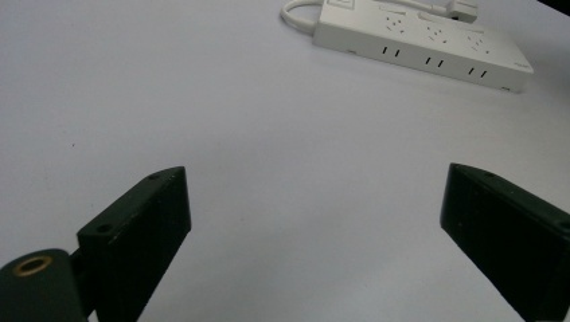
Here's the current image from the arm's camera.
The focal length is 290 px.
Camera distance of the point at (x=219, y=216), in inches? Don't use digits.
Six inches

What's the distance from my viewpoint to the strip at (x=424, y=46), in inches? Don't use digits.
Eleven inches

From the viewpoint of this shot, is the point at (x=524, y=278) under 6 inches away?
Yes

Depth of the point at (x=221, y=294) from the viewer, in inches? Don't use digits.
Five inches

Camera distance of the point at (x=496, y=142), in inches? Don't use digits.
Nine inches

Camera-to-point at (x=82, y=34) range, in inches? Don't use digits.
Ten inches

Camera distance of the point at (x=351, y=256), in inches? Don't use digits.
Six inches

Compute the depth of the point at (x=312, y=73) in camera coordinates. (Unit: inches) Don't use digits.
Ten inches

